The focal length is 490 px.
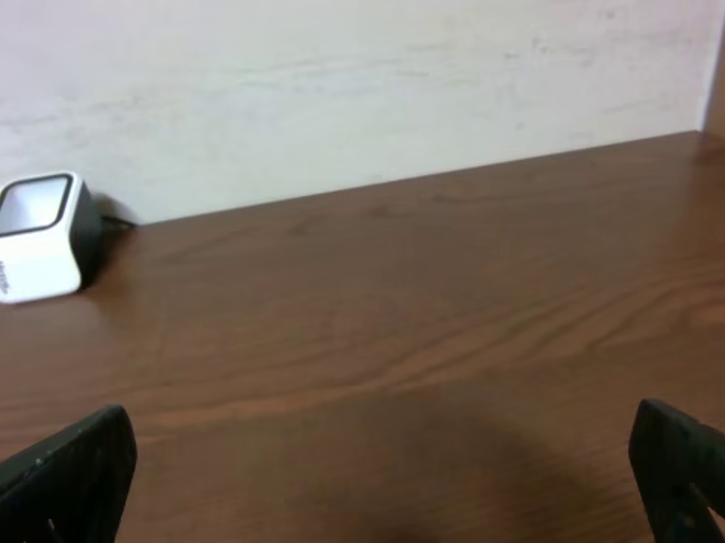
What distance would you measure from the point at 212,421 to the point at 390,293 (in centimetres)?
17.0

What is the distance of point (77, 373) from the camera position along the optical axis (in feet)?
1.24

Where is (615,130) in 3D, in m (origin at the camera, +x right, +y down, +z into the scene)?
(0.316, -0.176, 0.598)

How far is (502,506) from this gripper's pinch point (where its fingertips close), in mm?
185

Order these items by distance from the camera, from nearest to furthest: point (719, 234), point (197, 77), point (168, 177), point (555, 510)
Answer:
point (555, 510) < point (719, 234) < point (197, 77) < point (168, 177)

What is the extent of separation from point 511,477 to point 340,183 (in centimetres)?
40.8

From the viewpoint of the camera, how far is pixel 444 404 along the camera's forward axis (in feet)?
1.00

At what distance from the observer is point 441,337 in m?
0.36

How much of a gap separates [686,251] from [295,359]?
1.096ft

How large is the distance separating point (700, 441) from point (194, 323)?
38.9 cm

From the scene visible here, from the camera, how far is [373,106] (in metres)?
0.55

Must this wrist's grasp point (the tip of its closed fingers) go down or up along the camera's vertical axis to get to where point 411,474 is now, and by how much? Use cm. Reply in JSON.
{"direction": "down", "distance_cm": 7.7}

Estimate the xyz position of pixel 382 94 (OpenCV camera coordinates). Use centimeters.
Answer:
(2.3, -19.6, 53.9)

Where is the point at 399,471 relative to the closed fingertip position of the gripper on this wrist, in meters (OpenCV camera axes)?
(0.018, 0.076, 0.175)

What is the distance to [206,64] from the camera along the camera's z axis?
50.2 cm

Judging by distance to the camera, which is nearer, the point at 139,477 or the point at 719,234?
the point at 139,477

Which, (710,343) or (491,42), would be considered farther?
(491,42)

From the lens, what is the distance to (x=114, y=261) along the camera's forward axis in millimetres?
520

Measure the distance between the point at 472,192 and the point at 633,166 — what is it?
191 mm

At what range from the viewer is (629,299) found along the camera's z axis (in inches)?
14.21

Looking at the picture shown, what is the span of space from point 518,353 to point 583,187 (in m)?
0.27

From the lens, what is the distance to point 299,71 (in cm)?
51.6

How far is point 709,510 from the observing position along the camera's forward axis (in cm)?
7.9

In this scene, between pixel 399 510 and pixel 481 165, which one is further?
pixel 481 165

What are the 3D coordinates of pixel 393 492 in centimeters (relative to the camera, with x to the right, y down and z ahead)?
(1.7, 11.8, 26.0)

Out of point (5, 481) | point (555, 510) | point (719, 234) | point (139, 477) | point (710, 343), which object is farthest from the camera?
point (719, 234)

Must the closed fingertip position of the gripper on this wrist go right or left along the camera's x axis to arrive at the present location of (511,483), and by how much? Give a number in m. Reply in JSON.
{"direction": "right", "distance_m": 0.076}
